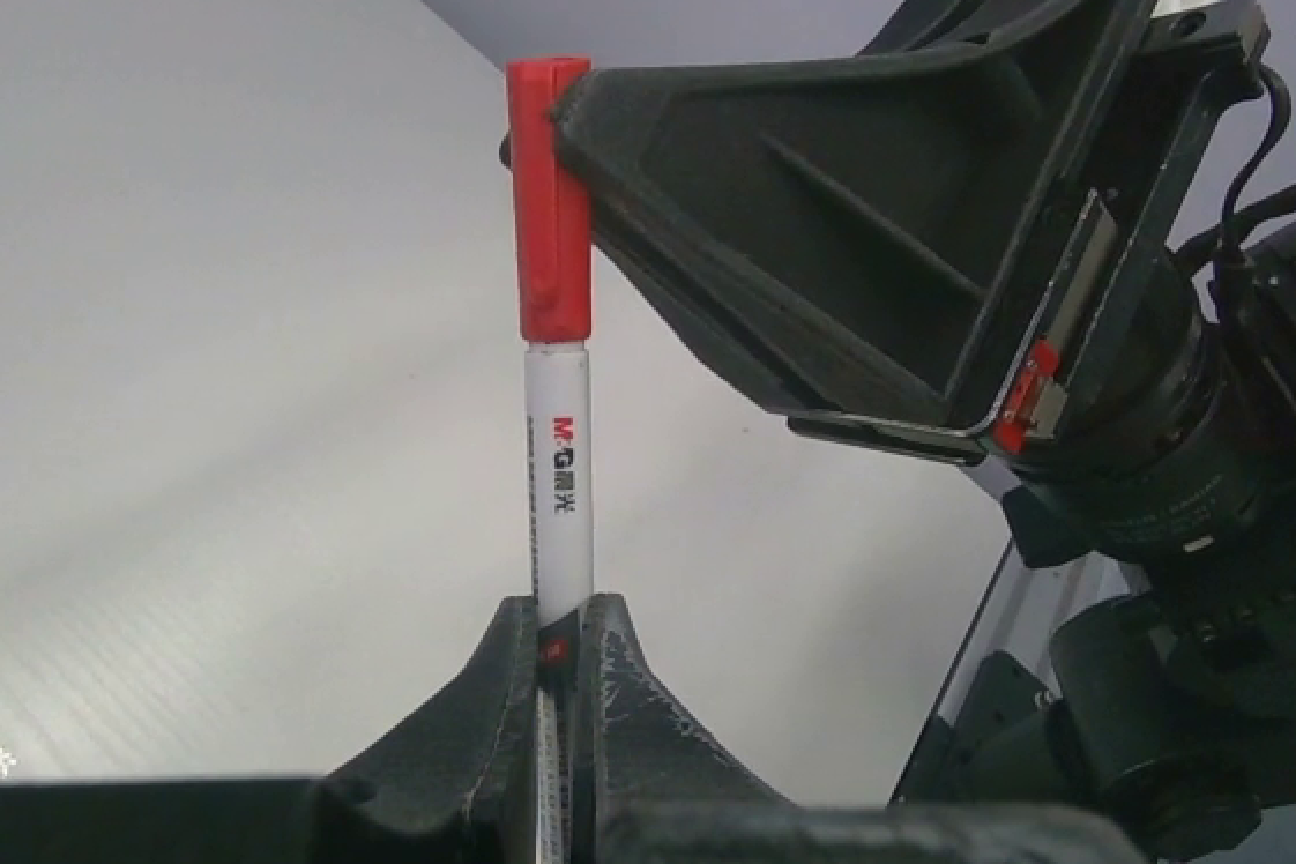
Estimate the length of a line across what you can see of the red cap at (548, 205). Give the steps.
Physical size: about 4.0 cm
Opposite edges: (548, 58), (548, 340)
Size in pixels = 340 - 58 = 282 px
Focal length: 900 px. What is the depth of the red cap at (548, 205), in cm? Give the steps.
Distance = focal length * physical size / size in pixels = 900 * 4.0 / 282 = 12.8 cm
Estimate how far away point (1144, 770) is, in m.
0.32
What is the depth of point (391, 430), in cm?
41.2
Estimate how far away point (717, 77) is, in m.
0.14
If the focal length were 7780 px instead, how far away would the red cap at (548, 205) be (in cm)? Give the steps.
Distance = focal length * physical size / size in pixels = 7780 * 4.0 / 282 = 110.4 cm
